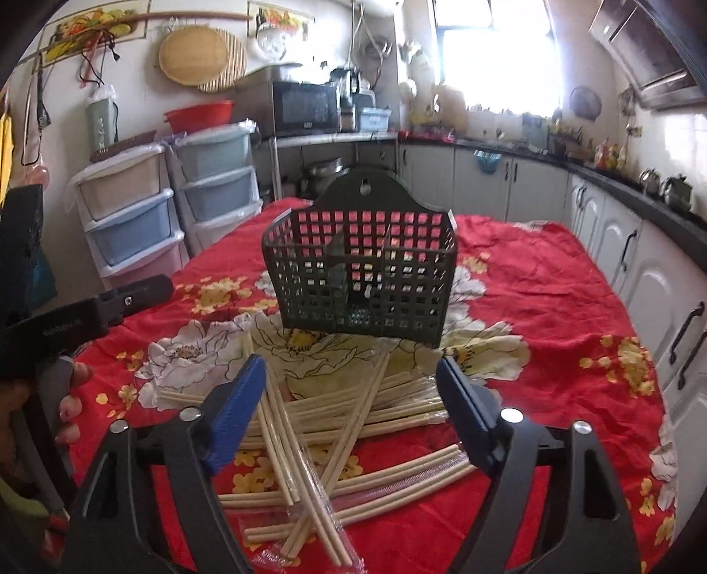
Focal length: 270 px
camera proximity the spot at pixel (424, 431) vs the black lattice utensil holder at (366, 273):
The spot at pixel (424, 431)
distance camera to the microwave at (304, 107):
1012 mm
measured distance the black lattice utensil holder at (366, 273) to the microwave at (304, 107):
1127 mm
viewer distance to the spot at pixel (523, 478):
43 mm
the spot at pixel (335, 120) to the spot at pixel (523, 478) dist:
1443 mm
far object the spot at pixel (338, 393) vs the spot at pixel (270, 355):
The spot at pixel (270, 355)
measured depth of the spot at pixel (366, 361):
246 mm
